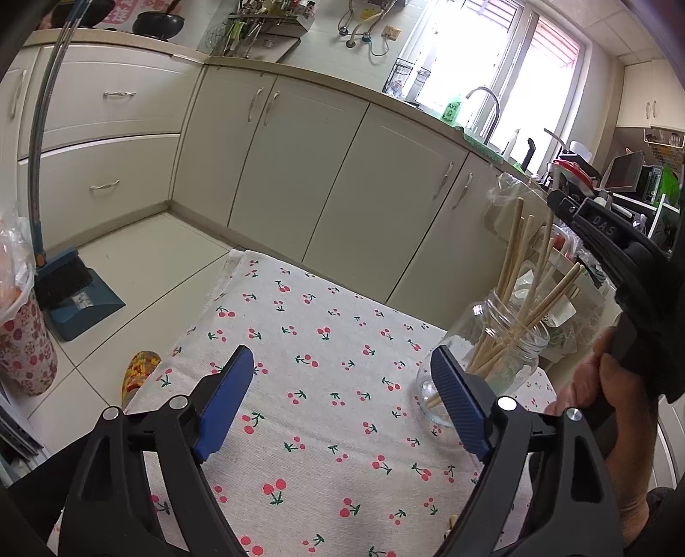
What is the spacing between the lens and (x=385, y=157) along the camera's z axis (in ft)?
2.697

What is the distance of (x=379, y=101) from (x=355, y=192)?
343 millimetres

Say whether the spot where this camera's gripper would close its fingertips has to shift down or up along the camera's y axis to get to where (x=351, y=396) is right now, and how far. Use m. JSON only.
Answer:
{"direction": "down", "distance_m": 0.060}

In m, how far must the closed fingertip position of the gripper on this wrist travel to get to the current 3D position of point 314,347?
0.103

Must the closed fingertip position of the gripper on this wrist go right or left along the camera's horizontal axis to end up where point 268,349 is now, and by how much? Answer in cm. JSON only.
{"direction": "left", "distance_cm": 5.8}

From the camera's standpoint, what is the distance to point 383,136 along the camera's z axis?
0.795 meters

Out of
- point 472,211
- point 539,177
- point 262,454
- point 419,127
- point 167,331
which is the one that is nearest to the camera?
point 262,454

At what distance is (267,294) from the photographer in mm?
257

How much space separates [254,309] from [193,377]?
0.093 metres

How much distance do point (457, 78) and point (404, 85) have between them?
34.6 cm

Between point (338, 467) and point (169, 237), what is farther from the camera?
point (169, 237)

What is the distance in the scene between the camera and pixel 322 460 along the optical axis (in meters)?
0.141

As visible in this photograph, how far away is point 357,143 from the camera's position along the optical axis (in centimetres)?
82.2

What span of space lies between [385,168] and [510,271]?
76.5 cm

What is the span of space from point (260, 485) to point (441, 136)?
952mm

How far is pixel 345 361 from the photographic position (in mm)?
228

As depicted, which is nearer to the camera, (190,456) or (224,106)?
(190,456)

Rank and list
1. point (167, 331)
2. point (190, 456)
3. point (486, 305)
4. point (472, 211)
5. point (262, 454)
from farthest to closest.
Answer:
point (472, 211) > point (167, 331) > point (486, 305) > point (262, 454) > point (190, 456)

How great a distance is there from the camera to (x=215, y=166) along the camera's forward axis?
95.7 centimetres

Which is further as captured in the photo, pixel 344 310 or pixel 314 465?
pixel 344 310

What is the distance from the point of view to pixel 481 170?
754mm

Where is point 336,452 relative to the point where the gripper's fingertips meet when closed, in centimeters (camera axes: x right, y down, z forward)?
(-0.2, 8.2, 2.0)

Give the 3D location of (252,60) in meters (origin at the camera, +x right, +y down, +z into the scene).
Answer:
(-0.344, -0.854, 0.726)

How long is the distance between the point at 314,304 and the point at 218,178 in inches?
38.15

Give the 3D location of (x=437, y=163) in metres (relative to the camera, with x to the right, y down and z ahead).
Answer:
(0.327, -0.391, 0.790)

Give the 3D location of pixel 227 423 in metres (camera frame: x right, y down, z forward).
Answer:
(-0.040, 0.051, 0.076)

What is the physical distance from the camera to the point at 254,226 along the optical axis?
1048 mm
